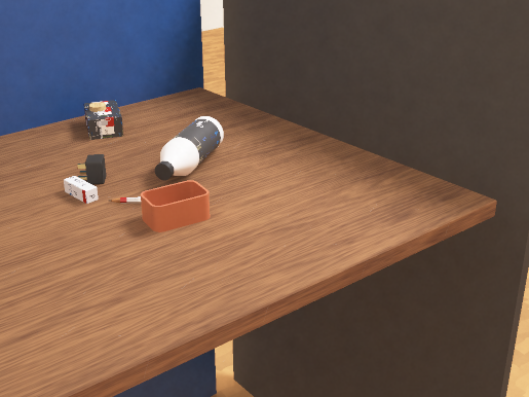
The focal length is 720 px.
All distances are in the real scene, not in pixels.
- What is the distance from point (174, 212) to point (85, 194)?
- 17.6 cm
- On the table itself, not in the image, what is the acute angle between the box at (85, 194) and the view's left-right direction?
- 44 degrees
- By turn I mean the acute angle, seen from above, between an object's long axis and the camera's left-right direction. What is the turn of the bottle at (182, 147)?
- 72 degrees
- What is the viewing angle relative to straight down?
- 64 degrees
